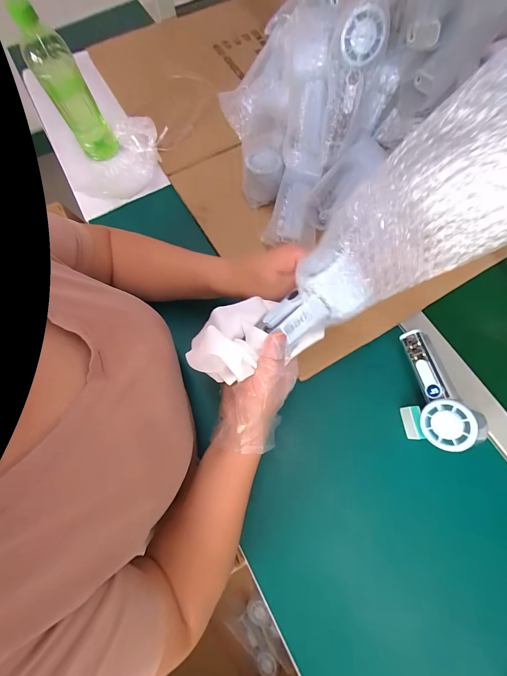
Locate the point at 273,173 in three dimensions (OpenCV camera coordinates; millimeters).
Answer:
(29, -244, 427)

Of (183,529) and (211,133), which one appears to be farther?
(211,133)

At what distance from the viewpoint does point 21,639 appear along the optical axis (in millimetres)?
154

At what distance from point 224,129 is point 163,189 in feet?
0.51

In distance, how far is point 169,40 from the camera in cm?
58.1

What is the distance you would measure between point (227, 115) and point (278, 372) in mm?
521

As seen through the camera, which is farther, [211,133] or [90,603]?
[211,133]

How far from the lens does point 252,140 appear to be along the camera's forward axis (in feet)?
1.56

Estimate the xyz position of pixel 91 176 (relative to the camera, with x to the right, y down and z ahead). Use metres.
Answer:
(-0.304, -0.303, 0.539)

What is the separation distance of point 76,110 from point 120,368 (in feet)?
1.55

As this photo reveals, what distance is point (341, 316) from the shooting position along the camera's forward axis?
0.944ft

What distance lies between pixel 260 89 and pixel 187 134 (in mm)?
155

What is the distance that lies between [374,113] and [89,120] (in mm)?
467

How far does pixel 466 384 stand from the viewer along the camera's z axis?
393mm

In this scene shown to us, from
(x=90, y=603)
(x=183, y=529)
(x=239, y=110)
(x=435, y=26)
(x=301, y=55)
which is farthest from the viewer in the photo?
(x=239, y=110)

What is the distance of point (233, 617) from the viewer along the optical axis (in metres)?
0.85

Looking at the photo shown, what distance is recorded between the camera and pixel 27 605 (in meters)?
0.16

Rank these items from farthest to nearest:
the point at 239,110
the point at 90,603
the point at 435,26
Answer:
the point at 239,110 → the point at 435,26 → the point at 90,603

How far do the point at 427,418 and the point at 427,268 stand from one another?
0.19 metres

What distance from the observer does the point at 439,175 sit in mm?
219

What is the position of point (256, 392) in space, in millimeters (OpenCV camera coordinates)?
(3, 53, 282)

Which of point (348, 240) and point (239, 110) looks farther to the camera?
point (239, 110)

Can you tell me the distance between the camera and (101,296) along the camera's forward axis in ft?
0.94
